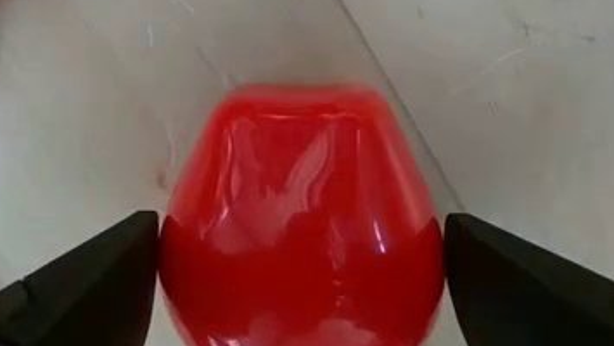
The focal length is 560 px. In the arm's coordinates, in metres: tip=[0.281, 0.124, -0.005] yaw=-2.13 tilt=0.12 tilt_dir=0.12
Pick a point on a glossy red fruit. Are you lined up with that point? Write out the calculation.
Glossy red fruit: pixel (301, 241)
Going straight down, the gripper lands at: (305, 236)
Gap right in the image ≈ -0.001 m
Gap up in the image ≈ 0.006 m
Image right, in the arm's axes = (cos(yaw), sin(yaw)) = (cos(-2.13), sin(-2.13)) = (-0.531, -0.848)
Image up, in the arm's axes = (-sin(yaw), cos(yaw)) = (0.848, -0.531)
Move = gap right × image right + gap up × image up = -0.001 × (-0.531, -0.848) + 0.006 × (0.848, -0.531) = (0.006, -0.002) m
Target = tip + move = (0.281, 0.124) + (0.006, -0.002) = (0.287, 0.122) m
Length of the move = √(0.006² + (-0.002)²) = 0.006 m
Lined up (within 0.02 m)? 0.006 < 0.02, so yes
